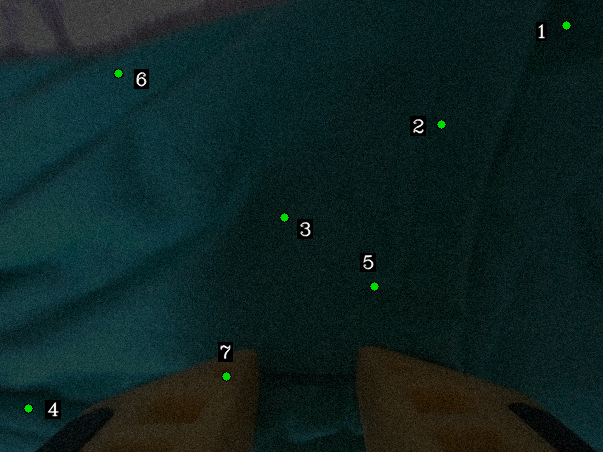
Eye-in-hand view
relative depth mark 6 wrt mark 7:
0.021 meters.
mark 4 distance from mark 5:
0.104 meters.
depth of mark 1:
0.079 meters.
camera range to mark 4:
0.104 meters.
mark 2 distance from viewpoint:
0.085 meters.
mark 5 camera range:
0.090 meters.
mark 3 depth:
0.092 meters.
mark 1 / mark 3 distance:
0.076 meters.
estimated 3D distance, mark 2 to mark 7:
0.073 meters.
